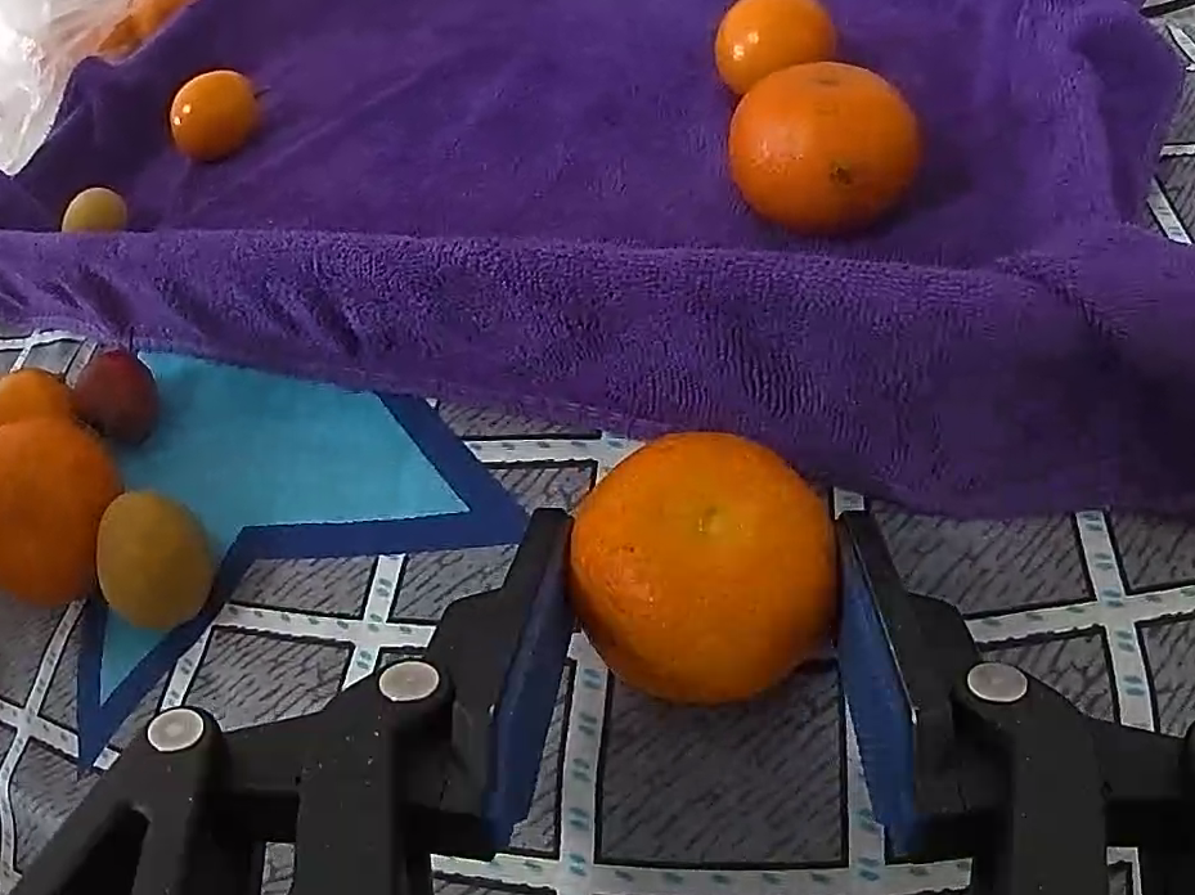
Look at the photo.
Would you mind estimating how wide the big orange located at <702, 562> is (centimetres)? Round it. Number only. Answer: 4
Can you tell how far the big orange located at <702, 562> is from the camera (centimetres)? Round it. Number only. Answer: 10
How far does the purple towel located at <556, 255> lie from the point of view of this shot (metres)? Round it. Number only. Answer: 0.13
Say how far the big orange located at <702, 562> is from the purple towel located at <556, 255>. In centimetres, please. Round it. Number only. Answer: 6
